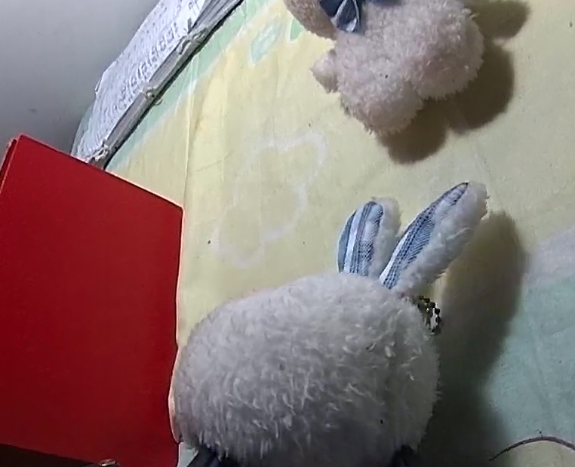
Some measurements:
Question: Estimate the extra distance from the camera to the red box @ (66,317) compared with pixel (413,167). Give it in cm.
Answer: 6

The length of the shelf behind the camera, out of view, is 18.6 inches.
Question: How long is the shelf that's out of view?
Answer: 18.6 inches

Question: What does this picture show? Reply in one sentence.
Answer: Two fluffy plush toys, one with long blue-lined ears, lie on a pale yellow and green cloth beside a red box-like object.

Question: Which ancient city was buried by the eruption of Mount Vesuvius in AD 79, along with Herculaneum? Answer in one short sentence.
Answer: The city was Pompeii.

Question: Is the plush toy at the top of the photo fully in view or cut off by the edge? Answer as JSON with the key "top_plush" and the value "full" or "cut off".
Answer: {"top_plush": "cut off"}

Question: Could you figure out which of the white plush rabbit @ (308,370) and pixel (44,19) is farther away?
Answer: pixel (44,19)

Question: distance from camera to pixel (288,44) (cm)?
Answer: 37

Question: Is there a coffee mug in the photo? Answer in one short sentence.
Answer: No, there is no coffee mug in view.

